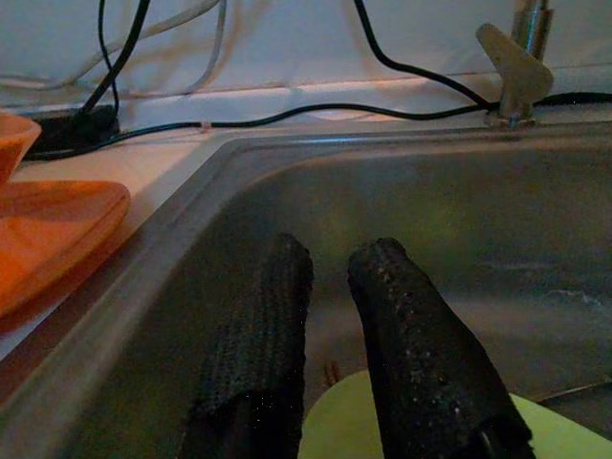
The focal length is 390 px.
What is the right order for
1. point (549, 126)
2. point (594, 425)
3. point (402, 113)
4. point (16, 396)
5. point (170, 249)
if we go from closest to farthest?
point (16, 396)
point (170, 249)
point (594, 425)
point (549, 126)
point (402, 113)

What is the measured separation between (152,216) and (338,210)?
152 millimetres

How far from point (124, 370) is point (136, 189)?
0.184 m

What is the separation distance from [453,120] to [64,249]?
0.337 metres

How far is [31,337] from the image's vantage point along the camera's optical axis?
5.54 inches

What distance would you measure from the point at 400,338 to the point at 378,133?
30.2 cm

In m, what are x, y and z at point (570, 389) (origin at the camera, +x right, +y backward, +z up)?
(0.215, -0.306, -0.135)

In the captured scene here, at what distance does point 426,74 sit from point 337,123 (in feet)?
0.315

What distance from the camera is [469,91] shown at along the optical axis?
14.05 inches

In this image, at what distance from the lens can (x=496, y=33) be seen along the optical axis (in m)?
0.280

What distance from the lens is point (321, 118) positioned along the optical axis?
0.396 meters

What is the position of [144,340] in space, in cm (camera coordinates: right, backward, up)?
(-6.5, -15.4, -4.8)

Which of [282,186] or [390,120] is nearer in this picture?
[282,186]

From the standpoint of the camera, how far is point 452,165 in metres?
0.320

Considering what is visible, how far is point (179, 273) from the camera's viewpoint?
190 mm

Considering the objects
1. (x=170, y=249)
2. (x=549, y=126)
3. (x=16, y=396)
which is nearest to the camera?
(x=16, y=396)

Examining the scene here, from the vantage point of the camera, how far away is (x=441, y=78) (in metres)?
0.343

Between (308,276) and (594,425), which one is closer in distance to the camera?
(308,276)

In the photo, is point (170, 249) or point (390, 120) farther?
point (390, 120)

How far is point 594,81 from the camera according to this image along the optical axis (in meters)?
0.366

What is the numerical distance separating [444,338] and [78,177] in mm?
347

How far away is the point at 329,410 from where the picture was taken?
0.874 ft

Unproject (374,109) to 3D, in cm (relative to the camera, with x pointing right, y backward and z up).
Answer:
(6.9, -38.3, 11.5)
